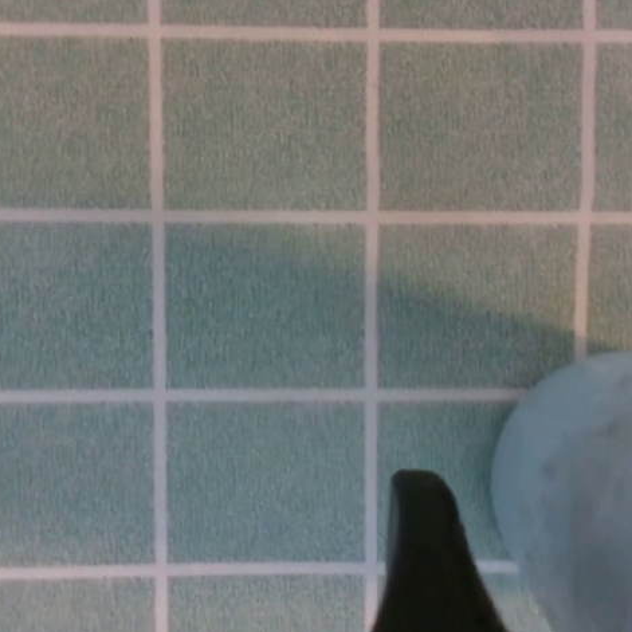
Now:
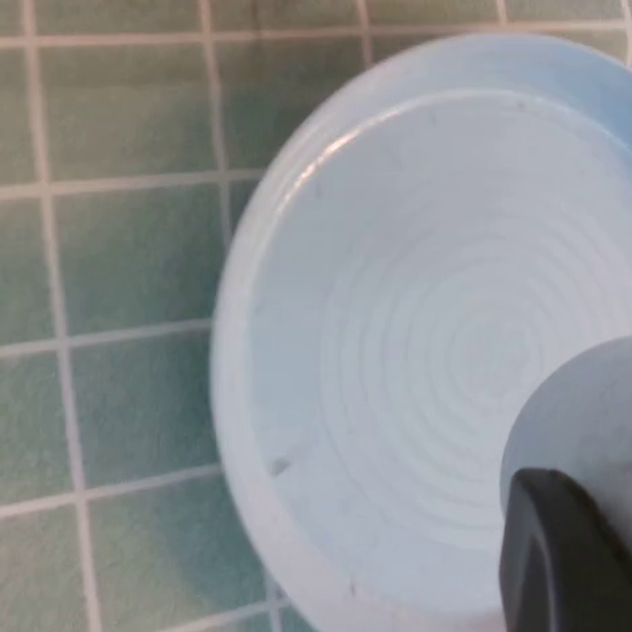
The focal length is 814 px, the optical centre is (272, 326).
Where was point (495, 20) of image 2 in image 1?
out of view
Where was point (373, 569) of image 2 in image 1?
out of view
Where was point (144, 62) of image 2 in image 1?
out of view
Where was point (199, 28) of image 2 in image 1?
out of view
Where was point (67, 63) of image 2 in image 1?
out of view
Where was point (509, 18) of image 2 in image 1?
out of view
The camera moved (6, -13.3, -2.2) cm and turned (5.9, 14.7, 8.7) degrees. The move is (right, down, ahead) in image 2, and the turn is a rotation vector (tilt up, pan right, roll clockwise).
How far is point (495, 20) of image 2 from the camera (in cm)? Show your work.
Same point in image 1: out of view, so can't triangulate
Estimated depth ≈ 27.7 cm
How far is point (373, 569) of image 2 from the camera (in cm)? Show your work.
Same point in image 1: out of view, so can't triangulate
Estimated depth ≈ 24.3 cm
